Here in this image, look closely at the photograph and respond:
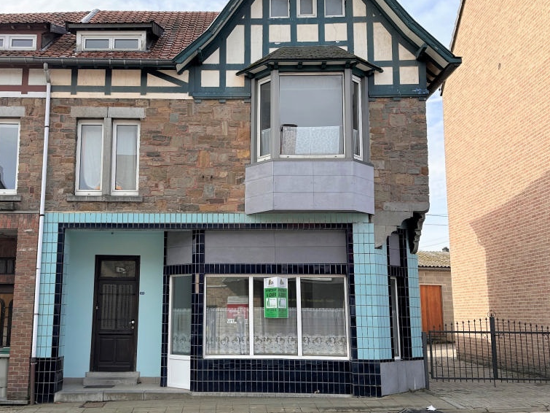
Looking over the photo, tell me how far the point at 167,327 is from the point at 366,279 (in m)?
4.51

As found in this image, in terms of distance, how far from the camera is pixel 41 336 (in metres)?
12.0

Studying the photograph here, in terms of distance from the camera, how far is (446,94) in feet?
76.1

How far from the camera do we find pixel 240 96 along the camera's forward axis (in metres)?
13.2

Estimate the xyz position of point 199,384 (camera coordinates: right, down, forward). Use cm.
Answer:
(-160, 373, 1230)

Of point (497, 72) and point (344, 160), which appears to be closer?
point (344, 160)

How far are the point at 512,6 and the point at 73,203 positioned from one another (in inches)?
527

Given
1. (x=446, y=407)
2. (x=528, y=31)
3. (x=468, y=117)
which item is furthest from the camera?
(x=468, y=117)

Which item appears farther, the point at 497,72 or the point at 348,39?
the point at 497,72

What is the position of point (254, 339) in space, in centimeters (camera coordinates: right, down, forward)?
(-44, 283, 1256)

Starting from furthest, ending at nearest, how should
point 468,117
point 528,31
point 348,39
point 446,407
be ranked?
point 468,117 → point 528,31 → point 348,39 → point 446,407

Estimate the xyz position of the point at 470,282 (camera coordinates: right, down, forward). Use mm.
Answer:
(6709, 2614, 21120)

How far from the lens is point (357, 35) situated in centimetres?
1357

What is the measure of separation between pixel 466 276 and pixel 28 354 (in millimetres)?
15278

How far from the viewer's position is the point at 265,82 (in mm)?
13067

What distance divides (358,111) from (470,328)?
10.3 m

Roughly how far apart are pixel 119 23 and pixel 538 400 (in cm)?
1213

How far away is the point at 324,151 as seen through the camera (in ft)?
41.4

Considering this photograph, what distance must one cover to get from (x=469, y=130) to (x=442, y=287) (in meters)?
8.70

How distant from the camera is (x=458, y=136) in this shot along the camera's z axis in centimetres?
2226

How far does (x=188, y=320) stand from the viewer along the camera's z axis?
12884mm

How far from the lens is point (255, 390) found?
40.4 ft

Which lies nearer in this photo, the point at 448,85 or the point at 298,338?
the point at 298,338
